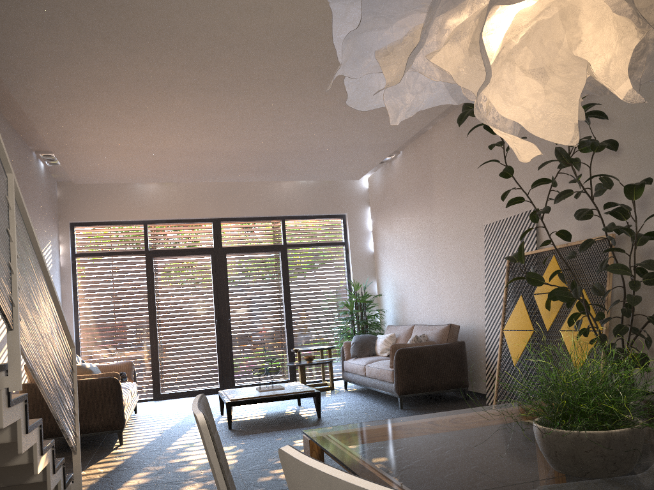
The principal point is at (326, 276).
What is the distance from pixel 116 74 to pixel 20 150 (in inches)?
95.0

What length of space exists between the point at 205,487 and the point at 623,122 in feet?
13.8

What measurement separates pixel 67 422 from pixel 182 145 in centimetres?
440

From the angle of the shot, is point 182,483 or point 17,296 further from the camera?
point 182,483

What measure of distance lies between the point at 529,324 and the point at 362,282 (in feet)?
15.6

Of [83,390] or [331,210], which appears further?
[331,210]

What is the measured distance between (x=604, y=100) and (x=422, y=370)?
3355 millimetres

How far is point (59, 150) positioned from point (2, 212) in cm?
508

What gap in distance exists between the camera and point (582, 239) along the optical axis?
16.3 feet

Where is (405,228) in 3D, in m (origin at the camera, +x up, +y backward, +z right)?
(0.74, -8.67, 1.21)

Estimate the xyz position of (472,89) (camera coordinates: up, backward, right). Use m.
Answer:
(0.40, -1.22, 0.31)

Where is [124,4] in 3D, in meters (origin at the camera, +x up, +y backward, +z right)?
(1.92, -3.99, -1.43)

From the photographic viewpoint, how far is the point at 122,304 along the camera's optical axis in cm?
908

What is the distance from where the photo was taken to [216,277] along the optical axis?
30.9ft

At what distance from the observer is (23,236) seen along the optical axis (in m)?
2.79

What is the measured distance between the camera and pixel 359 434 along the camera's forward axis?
1.88 m

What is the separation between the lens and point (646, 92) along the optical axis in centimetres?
423

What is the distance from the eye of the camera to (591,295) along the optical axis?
15.3ft

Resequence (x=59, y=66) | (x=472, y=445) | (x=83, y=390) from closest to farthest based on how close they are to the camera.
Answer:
(x=472, y=445), (x=59, y=66), (x=83, y=390)

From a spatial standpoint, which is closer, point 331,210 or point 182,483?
point 182,483

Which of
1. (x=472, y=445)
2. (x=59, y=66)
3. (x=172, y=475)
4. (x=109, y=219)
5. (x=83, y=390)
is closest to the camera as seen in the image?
(x=472, y=445)

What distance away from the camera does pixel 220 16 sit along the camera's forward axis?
4.25 meters

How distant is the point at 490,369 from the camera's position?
20.5ft
